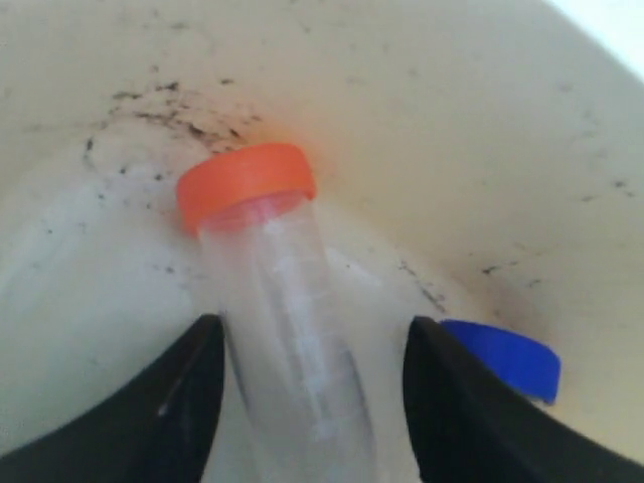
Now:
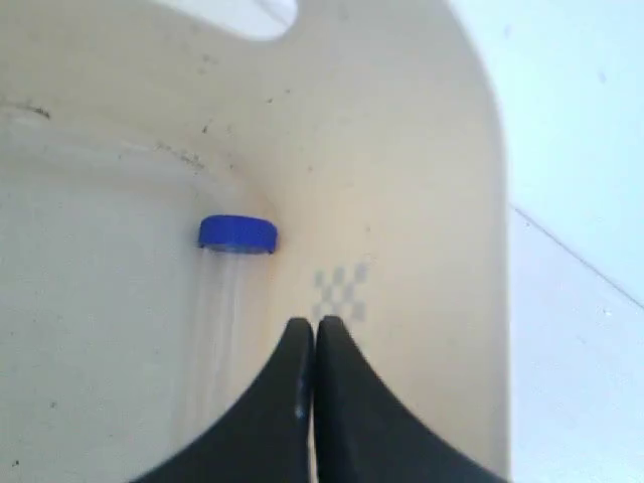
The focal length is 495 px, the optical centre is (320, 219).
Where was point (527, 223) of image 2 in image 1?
out of view
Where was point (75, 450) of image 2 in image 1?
out of view
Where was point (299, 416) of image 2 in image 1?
on the gripper
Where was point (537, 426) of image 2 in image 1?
out of view
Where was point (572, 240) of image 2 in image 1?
out of view
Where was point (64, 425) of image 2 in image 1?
out of view
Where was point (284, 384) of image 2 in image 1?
on the gripper
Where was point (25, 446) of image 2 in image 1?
out of view
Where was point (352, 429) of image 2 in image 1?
on the gripper
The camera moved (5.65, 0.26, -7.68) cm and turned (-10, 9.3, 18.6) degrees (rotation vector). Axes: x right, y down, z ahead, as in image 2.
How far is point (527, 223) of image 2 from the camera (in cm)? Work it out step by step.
Same point in image 1: out of view, so can't triangulate
Estimated depth ~ 32.9 cm
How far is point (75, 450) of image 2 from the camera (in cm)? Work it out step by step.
Same point in image 1: out of view, so can't triangulate
Estimated depth ~ 18.5 cm
